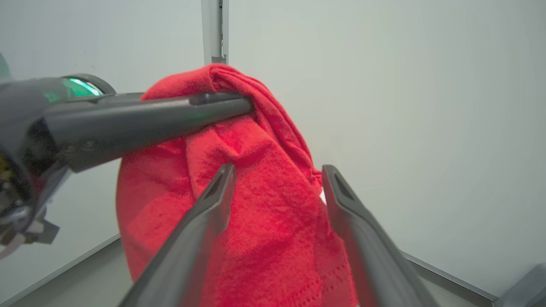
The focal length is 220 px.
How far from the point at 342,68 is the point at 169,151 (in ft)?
1.67

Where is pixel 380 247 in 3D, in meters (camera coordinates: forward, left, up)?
(0.066, -0.033, -0.029)

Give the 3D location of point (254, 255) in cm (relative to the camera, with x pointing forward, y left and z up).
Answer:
(10.5, 0.9, -5.0)

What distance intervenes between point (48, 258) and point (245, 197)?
63.0 centimetres

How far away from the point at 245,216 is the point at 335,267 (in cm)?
5.2

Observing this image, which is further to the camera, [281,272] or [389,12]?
[389,12]

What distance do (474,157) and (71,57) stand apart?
0.80m

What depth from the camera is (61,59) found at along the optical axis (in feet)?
1.17

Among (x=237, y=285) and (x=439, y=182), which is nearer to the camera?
(x=237, y=285)

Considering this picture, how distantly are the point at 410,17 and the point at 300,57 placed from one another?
24.7 cm

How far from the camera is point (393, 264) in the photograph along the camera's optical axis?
6.1 centimetres

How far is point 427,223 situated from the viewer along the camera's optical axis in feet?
1.79

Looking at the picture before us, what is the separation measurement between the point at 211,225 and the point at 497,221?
0.65 metres

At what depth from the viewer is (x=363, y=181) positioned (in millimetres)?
602

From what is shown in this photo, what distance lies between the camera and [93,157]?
83mm

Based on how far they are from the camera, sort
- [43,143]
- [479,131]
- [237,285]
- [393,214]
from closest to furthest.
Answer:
[43,143] < [237,285] < [479,131] < [393,214]

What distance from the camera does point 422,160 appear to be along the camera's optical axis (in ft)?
1.65

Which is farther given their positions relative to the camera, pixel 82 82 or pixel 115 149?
pixel 82 82

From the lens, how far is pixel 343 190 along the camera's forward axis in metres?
0.09

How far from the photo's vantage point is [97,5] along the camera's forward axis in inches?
14.50

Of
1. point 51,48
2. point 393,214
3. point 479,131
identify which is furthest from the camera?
point 393,214

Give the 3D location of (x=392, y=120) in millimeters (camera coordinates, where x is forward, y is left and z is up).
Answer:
(506, -278, 75)

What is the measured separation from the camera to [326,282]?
0.11m
